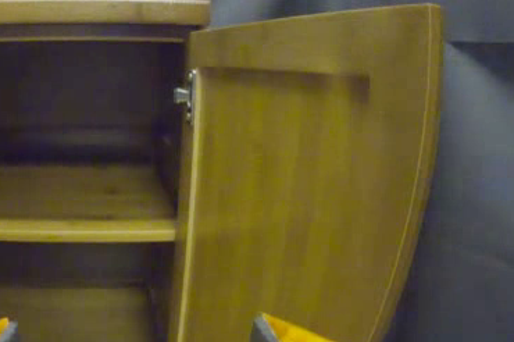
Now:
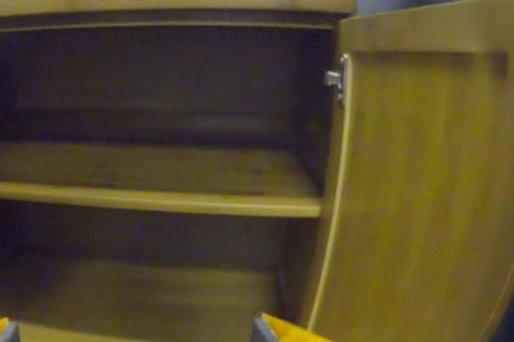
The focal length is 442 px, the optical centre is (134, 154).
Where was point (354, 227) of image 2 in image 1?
[211, 249]
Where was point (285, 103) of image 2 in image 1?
[146, 116]
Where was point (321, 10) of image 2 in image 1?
[170, 22]
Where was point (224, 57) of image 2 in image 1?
[77, 69]
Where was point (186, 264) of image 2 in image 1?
[51, 284]
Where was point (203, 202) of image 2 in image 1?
[49, 230]
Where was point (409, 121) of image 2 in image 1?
[263, 144]
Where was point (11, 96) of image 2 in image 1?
out of view
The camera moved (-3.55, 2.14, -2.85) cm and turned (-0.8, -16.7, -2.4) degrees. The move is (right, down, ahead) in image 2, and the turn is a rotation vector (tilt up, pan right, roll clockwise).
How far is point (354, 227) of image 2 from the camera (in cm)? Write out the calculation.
Same point in image 1: (211, 249)
Lens distortion: too large to triangulate
Depth by eye ~ 38.7 cm
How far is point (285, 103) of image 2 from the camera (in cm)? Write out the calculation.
Same point in image 1: (146, 116)
Lens distortion: too large to triangulate
Depth by eye ~ 78.1 cm
